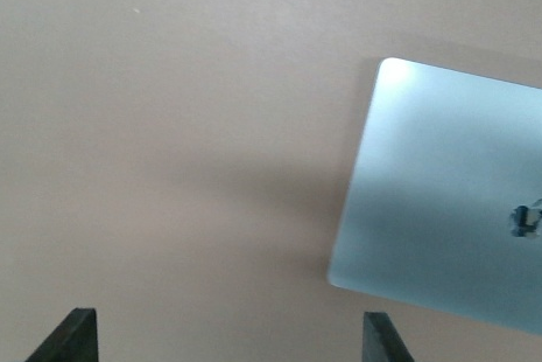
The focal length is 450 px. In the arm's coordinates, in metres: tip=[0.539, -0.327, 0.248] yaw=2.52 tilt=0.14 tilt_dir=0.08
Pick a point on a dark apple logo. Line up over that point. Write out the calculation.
Dark apple logo: pixel (527, 218)
Spot straight below the gripper: (279, 167)
Offset right in the image: about 0.215 m
Offset up in the image: about -0.042 m
Image right, in the arm's axes = (cos(yaw), sin(yaw)) = (cos(2.52), sin(2.52)) = (-0.813, 0.582)
Image up, in the arm's axes = (-sin(yaw), cos(yaw)) = (-0.582, -0.813)
Move = offset right * image right + offset up * image up = 0.215 * (-0.813, 0.582) + (-0.042) * (-0.582, -0.813) = (-0.150, 0.159) m
Target = tip + move = (0.539, -0.327) + (-0.150, 0.159) = (0.389, -0.168) m
Length of the move = sqrt((-0.150)^2 + 0.159^2) = 0.219 m
Lined up before moving (within 0.02 m)? 0.219 >= 0.02, so no
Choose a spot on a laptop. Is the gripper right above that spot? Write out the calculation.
Laptop: pixel (485, 213)
Spot straight below the gripper: (279, 167)
Offset right in the image: about 0.179 m
Offset up in the image: about -0.038 m
Image right, in the arm's axes = (cos(yaw), sin(yaw)) = (cos(2.52), sin(2.52)) = (-0.813, 0.582)
Image up, in the arm's axes = (-sin(yaw), cos(yaw)) = (-0.582, -0.813)
Move = offset right * image right + offset up * image up = 0.179 * (-0.813, 0.582) + (-0.038) * (-0.582, -0.813) = (-0.123, 0.135) m
Target = tip + move = (0.539, -0.327) + (-0.123, 0.135) = (0.416, -0.192) m
Length of the move = sqrt((-0.123)^2 + 0.135^2) = 0.183 m
Lined up (within 0.02 m)? 0.183 >= 0.02, so no
